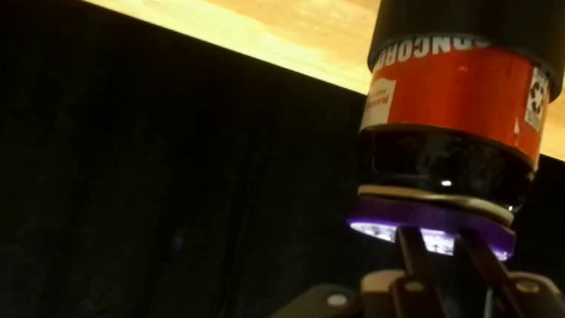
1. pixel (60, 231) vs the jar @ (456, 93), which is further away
Pixel (60, 231).
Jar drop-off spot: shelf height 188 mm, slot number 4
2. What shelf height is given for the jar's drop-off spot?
The shelf height given is 188 mm.
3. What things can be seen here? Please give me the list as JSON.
["jar with a printed label", "gripper fingers", "light wooden surface", "dark area"]
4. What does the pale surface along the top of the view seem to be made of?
It looks like it's made of light-colored wood.
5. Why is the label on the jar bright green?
The label isn't green; it's a red-orange color.
